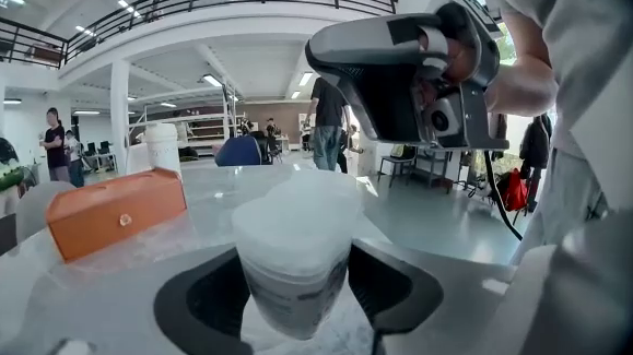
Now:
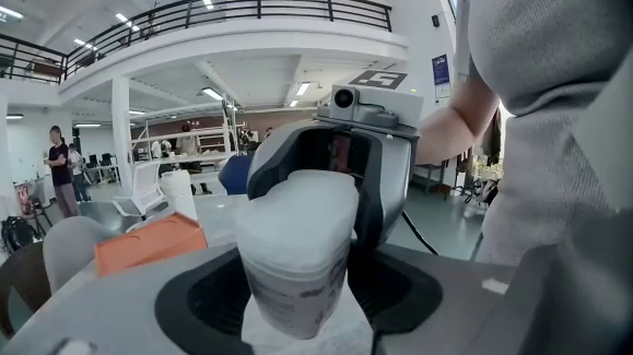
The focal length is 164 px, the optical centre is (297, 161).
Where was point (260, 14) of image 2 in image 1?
[265, 0]
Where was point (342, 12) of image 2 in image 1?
[348, 1]
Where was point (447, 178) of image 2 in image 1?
[450, 172]
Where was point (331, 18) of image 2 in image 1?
[337, 6]
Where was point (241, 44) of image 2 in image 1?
[243, 28]
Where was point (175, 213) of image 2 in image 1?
[154, 168]
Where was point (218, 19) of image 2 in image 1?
[221, 3]
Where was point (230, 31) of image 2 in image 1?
[233, 15]
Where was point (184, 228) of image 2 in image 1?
[159, 180]
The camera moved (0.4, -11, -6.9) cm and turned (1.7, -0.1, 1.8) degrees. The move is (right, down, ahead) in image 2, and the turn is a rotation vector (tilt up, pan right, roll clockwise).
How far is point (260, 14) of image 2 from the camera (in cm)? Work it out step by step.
In image 1: (265, 0)
Lens distortion: too large to triangulate
Depth by eye ≈ 220.6 cm
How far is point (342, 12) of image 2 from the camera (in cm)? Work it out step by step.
In image 1: (348, 1)
Lens distortion: too large to triangulate
Depth by eye ≈ 239.6 cm
